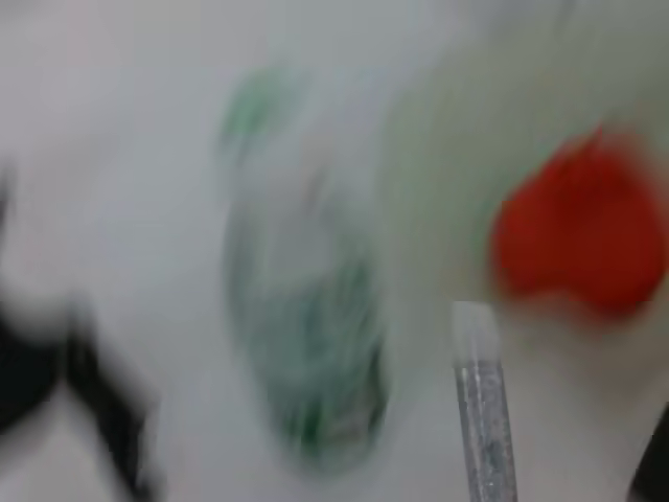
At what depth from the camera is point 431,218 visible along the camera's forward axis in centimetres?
35.3

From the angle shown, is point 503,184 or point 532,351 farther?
point 503,184

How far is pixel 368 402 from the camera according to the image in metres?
0.302

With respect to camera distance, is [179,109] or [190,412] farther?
[179,109]

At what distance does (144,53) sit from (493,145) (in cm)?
25.5

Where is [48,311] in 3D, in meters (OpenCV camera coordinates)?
(-0.162, 0.032, 0.353)

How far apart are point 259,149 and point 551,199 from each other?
182 millimetres

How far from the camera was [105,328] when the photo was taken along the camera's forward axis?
342mm

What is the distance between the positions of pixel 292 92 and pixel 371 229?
0.121 metres

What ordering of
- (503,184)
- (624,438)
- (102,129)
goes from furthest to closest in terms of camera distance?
(102,129)
(503,184)
(624,438)

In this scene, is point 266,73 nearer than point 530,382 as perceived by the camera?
No

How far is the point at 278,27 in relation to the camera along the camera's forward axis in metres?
0.449

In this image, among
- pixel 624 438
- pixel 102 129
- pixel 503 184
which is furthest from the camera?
pixel 102 129

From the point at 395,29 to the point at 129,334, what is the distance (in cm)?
26.4

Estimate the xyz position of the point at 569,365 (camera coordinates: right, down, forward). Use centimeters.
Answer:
(10.7, 5.3, 30.0)

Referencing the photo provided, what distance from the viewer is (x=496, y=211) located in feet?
1.143

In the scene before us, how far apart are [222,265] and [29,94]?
0.688ft

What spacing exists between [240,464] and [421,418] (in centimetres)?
8.6

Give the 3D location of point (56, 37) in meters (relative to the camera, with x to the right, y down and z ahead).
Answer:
(-0.210, -0.159, 0.471)

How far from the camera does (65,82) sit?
446mm

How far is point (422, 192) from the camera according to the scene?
1.190ft

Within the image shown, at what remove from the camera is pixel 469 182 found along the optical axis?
360mm

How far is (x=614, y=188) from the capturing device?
11.18 inches
